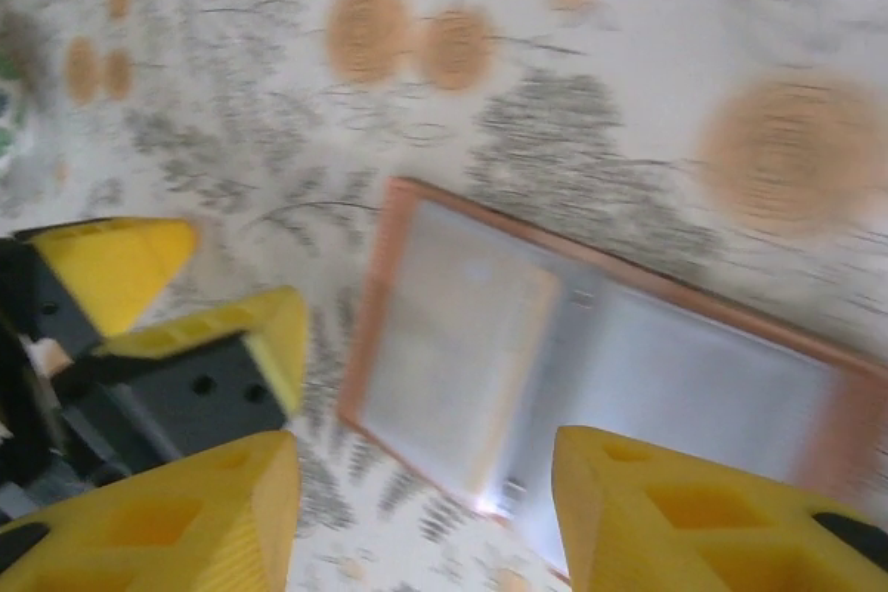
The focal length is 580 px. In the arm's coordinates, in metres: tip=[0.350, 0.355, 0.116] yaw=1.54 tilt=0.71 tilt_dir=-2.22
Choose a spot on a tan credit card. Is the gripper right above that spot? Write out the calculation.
Tan credit card: at (467, 356)
Spot straight below the gripper: (614, 337)
Gap right in the picture ≈ -0.053 m
Gap up in the picture ≈ -0.013 m
Picture right, in the arm's axes = (cos(yaw), sin(yaw)) = (cos(1.54), sin(1.54)) = (0.031, 1.000)
Picture up, in the arm's axes = (-sin(yaw), cos(yaw)) = (-1.000, 0.031)
Move = gap right × picture right + gap up × picture up = -0.053 × (0.031, 1.000) + (-0.013) × (-1.000, 0.031) = (0.011, -0.053) m
Target = tip + move = (0.350, 0.355) + (0.011, -0.053) = (0.361, 0.302) m
Distance to move = √(0.011² + (-0.053)²) = 0.054 m
Lined up (within 0.02 m)? 0.054 ≥ 0.02, so no
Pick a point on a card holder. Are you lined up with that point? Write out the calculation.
Card holder: at (711, 372)
Spot straight below the gripper: (614, 337)
Gap right in the picture ≈ 0.027 m
Gap up in the picture ≈ -0.007 m
Picture right, in the arm's axes = (cos(yaw), sin(yaw)) = (cos(1.54), sin(1.54)) = (0.031, 1.000)
Picture up, in the arm's axes = (-sin(yaw), cos(yaw)) = (-1.000, 0.031)
Move = gap right × picture right + gap up × picture up = 0.027 × (0.031, 1.000) + (-0.007) × (-1.000, 0.031) = (0.008, 0.027) m
Target = tip + move = (0.350, 0.355) + (0.008, 0.027) = (0.358, 0.382) m
Distance to move = √(0.008² + 0.027²) = 0.028 m
Lined up (within 0.02 m)? 0.028 ≥ 0.02, so no
